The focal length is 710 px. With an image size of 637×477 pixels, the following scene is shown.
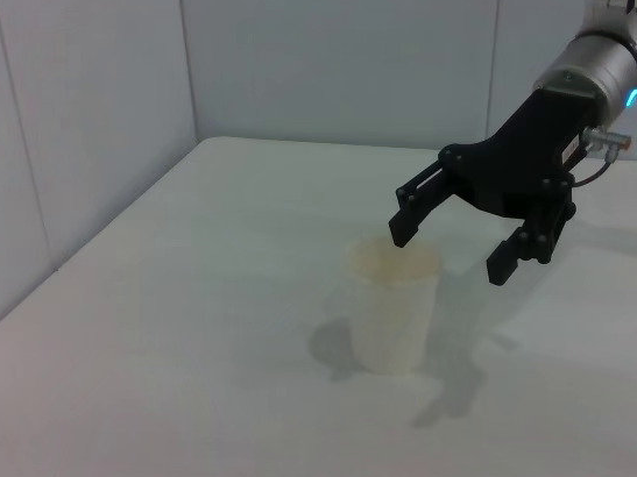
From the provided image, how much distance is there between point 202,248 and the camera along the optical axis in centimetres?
68.6

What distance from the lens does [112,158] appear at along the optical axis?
754 mm

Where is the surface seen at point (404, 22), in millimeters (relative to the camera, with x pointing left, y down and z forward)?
(-103, -259, 856)

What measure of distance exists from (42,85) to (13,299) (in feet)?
0.604

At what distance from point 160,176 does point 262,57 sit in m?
0.201

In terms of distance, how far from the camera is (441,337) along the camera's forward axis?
55.1 centimetres

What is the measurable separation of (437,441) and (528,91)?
543mm

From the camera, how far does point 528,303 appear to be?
1.959ft

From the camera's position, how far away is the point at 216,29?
0.910 m

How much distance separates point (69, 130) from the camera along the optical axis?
2.186 feet

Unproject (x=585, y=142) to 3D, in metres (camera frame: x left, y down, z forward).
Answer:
(-0.165, -0.060, 0.440)

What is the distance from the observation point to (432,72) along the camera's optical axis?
0.878 meters

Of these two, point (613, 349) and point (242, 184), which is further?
point (242, 184)

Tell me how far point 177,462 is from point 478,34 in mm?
623

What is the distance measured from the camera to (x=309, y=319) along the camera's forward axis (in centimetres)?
57.5

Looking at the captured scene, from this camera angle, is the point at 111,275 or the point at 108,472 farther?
the point at 111,275

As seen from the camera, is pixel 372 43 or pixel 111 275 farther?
pixel 372 43

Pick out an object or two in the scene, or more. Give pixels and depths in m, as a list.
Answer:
- cup (393,307): 0.470 m
